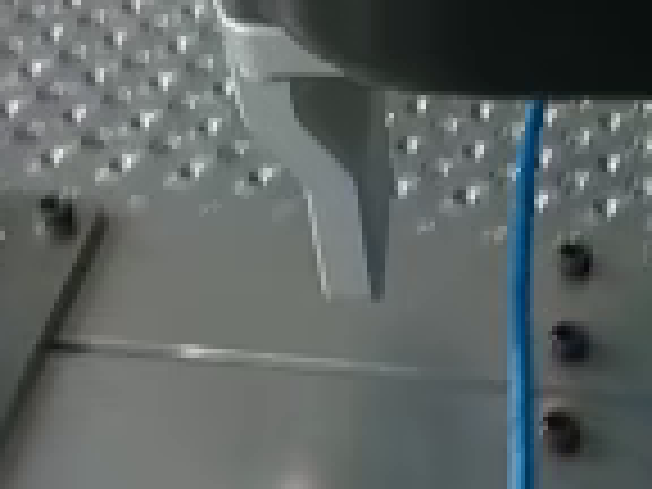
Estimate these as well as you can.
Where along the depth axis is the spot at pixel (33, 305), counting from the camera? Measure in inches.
It's 14.3 inches away.
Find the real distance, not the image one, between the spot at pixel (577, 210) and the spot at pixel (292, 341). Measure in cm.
About 9.1 centimeters.
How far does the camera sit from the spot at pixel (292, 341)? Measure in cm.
It's 35.4 centimeters away.
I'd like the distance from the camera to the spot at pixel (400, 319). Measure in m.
Maybe 0.358 meters.
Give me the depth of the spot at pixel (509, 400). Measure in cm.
Somewhere near 33.1 centimeters.
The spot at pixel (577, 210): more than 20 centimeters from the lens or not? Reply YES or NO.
YES
